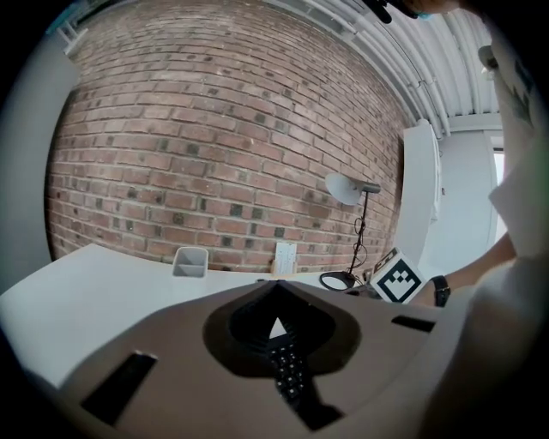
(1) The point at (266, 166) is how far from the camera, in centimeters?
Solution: approx. 45.7 cm
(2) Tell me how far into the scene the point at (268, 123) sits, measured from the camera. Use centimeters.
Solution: approx. 42.9 cm
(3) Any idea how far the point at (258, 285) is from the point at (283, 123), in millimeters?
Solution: approx. 558 mm
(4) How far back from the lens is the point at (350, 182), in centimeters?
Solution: approx. 44.1 cm
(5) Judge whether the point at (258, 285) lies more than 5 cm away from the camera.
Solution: yes
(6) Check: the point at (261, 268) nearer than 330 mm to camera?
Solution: no
